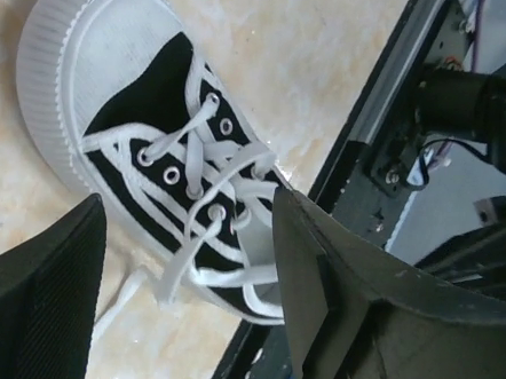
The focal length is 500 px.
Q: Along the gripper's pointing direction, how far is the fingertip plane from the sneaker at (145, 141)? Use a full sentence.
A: The fingertips would draw even with the sneaker at (145, 141) after a forward move of 2.8 in.
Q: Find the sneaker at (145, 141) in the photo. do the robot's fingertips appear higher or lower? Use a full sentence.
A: The robot's fingertips are lower in the photo.
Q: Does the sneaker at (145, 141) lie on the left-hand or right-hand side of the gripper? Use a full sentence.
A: With the gripper as reference, the sneaker at (145, 141) sits to the left.
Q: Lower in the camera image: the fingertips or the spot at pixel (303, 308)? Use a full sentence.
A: In the camera image, the spot at pixel (303, 308) appears lower than the fingertips.
